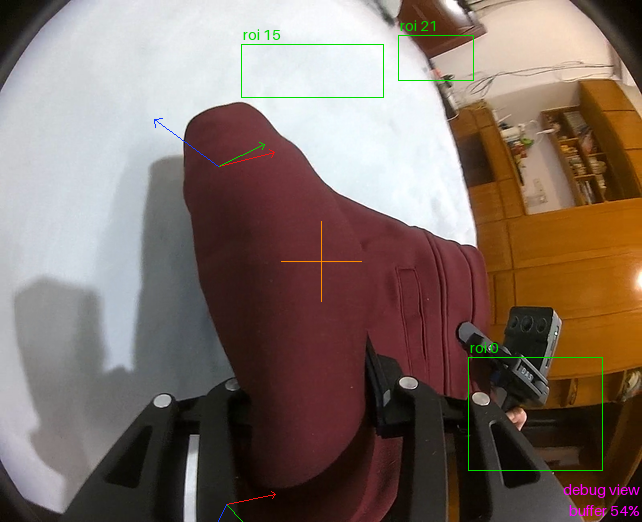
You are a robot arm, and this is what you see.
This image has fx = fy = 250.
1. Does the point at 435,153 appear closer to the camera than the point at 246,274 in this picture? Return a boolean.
false
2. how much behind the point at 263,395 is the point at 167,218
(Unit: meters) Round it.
approx. 0.07m
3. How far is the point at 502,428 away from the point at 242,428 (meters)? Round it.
approx. 0.09m
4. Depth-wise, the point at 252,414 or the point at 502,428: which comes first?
the point at 502,428
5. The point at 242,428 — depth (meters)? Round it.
approx. 0.07m
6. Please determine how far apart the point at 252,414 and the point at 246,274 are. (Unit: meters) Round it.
approx. 0.05m
